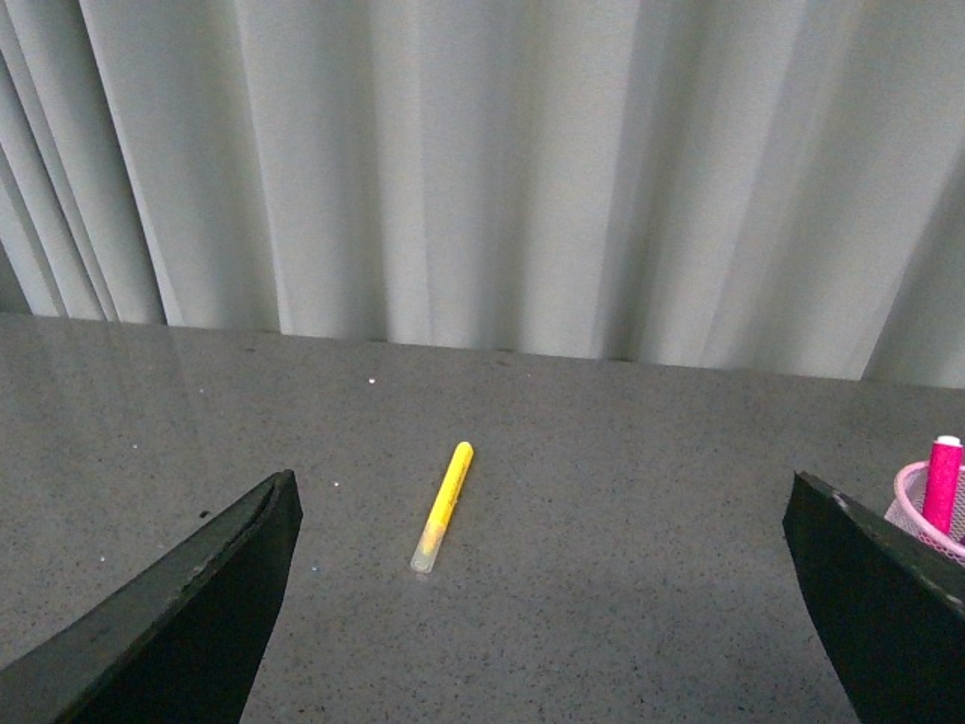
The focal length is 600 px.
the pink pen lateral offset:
28.3 cm to the right
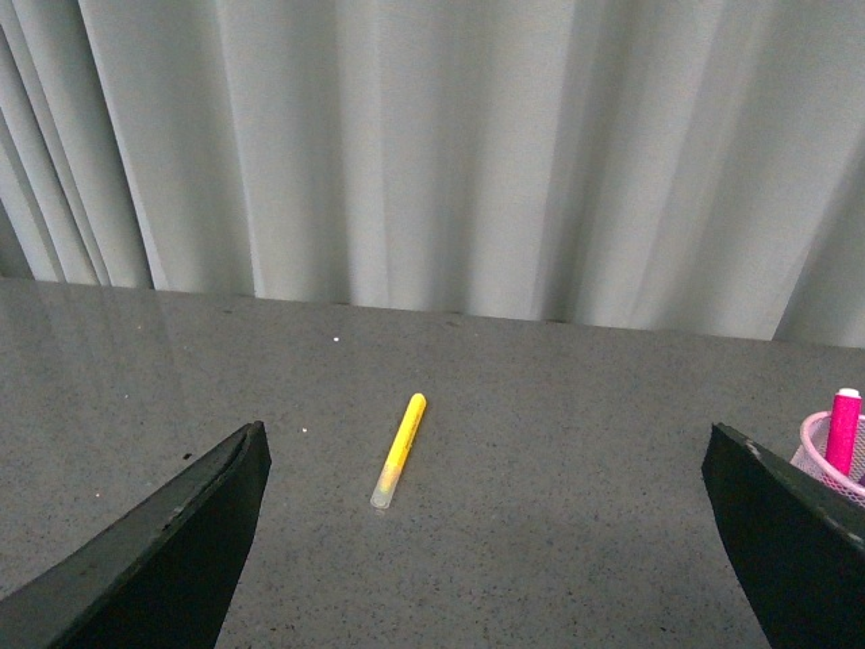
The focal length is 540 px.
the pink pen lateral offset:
28.1 cm to the right
